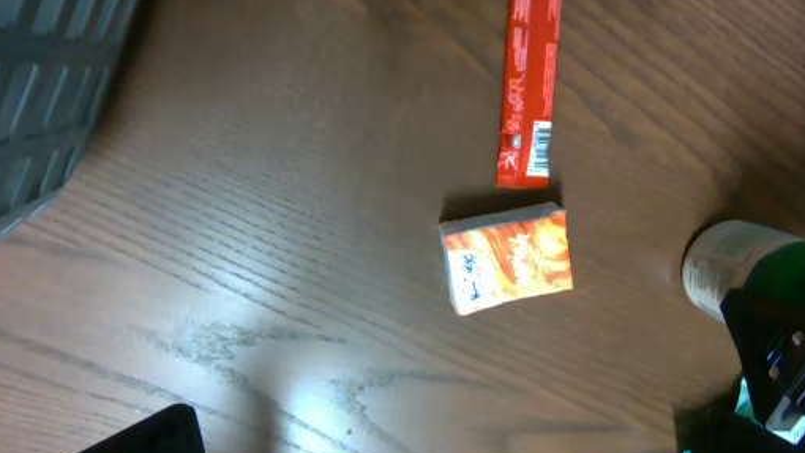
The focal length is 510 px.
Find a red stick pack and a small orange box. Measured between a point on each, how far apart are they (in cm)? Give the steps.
Red stick pack: pixel (524, 93), depth ~ 29.3 cm
Small orange box: pixel (507, 247), depth ~ 29.4 cm
Gap across the image ~ 8.8 cm
Depth gap = 29.4 - 29.3 = 0.1 cm
Straight-line distance = sqrt(gap across the image**2 + depth gap**2) = sqrt(8.8**2 + 0.1**2) = 8.8 cm
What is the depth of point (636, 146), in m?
0.32
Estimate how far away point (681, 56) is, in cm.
31.3
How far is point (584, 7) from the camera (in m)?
0.29
